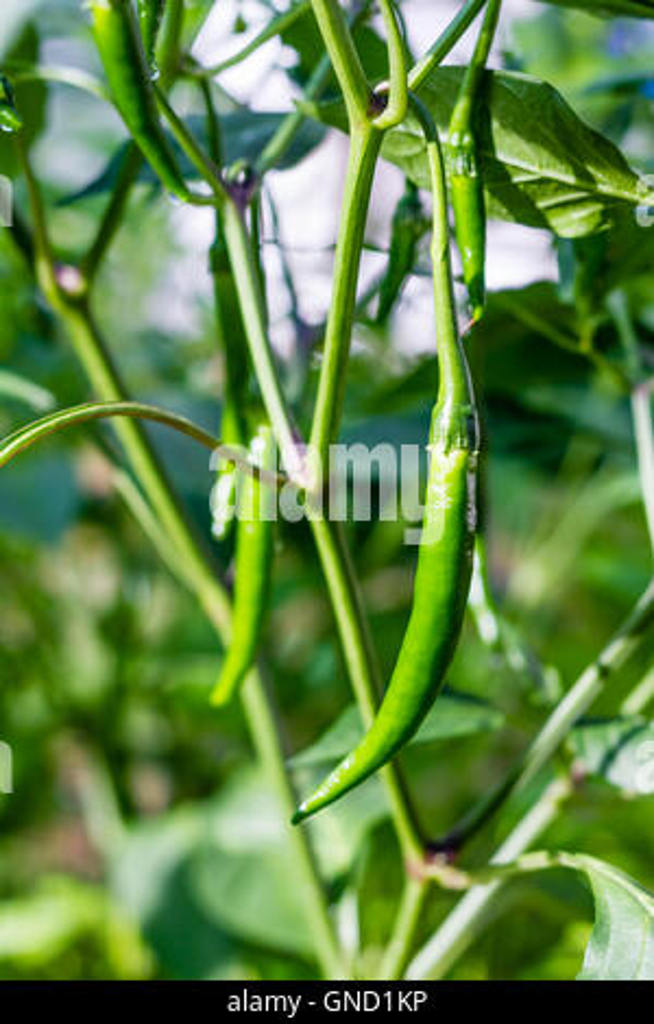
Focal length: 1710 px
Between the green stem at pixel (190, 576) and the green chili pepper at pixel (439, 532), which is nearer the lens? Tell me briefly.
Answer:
The green chili pepper is nearer the lens.
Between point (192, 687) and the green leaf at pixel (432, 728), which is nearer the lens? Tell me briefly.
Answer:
The green leaf at pixel (432, 728) is nearer the lens.
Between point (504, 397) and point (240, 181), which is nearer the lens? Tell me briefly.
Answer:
Point (240, 181) is nearer the lens.
